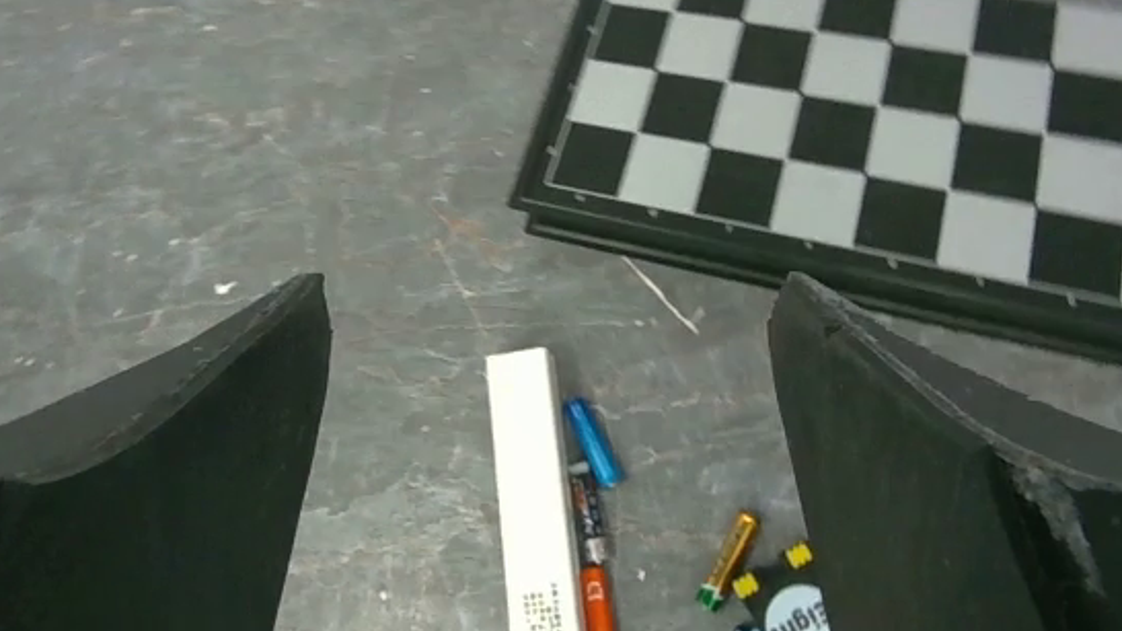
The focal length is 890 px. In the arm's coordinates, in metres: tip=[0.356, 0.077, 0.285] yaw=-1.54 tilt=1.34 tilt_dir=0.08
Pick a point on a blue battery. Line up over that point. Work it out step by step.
Blue battery: pixel (596, 449)
Spot straight below the gripper: (676, 489)
Offset right in the picture ≈ -0.034 m
Offset up in the picture ≈ 0.017 m
Picture right, in the arm's axes = (cos(yaw), sin(yaw)) = (cos(-1.54), sin(-1.54)) = (0.031, -1.000)
Picture up, in the arm's axes = (-sin(yaw), cos(yaw)) = (1.000, 0.031)
Move = offset right · picture right + offset up · picture up = -0.034 · (0.031, -1.000) + 0.017 · (1.000, 0.031) = (0.016, 0.035) m
New position = tip + move = (0.356, 0.077) + (0.016, 0.035) = (0.372, 0.112) m
Length of the move = √(0.016² + 0.035²) = 0.038 m
Lined up already (within 0.02 m)? 0.038 ≥ 0.02, so no
